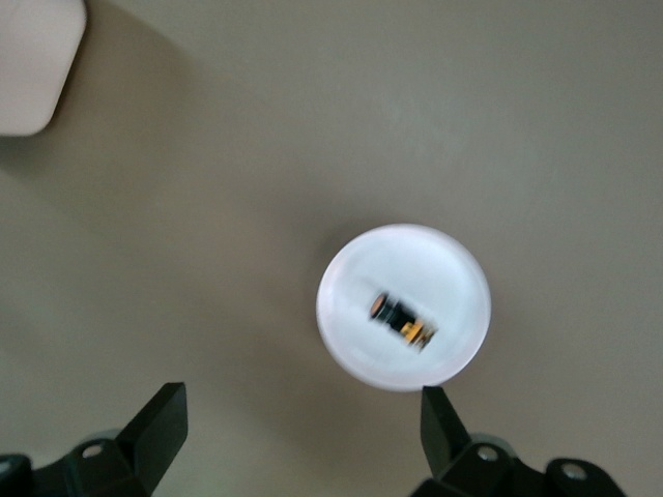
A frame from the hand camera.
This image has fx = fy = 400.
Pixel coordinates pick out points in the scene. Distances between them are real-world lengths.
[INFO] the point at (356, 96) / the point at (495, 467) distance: 39.6 cm
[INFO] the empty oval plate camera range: not in this picture
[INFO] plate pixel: (352, 348)
